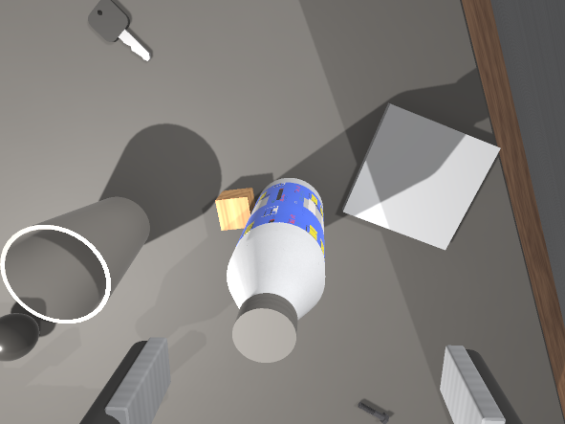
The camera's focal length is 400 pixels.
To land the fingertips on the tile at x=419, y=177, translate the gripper 90 mm to the right, 15 mm up and 208 mm forward.
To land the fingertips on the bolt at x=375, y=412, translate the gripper 68 mm to the right, 235 mm down and 218 mm forward.
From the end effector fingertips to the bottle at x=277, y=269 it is 78 mm.
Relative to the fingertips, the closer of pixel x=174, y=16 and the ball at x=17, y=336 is pixel x=174, y=16.
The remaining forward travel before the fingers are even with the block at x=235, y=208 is 194 mm.
